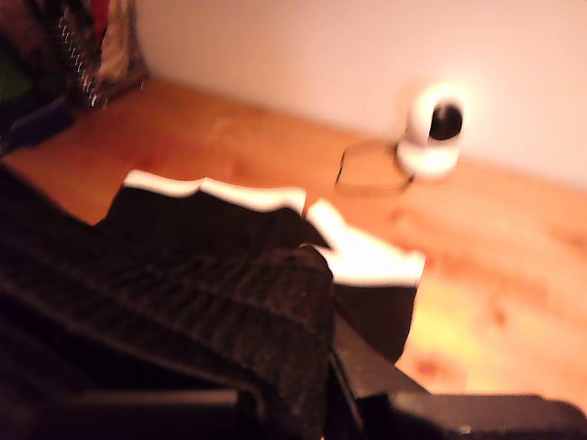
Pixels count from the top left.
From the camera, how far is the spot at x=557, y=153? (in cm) About 57.1 centimetres.
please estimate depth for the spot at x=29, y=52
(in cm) The camera is 71.8 centimetres from the spot at x=29, y=52.
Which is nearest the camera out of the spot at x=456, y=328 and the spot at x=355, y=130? The spot at x=456, y=328 is in front.
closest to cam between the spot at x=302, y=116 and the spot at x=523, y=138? The nearer one is the spot at x=523, y=138.
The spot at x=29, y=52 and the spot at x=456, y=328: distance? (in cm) 79.5 centimetres or so.
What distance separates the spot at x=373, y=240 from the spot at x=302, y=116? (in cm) approx 28.8 centimetres
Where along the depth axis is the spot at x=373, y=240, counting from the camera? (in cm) 53.6 centimetres, roughly.
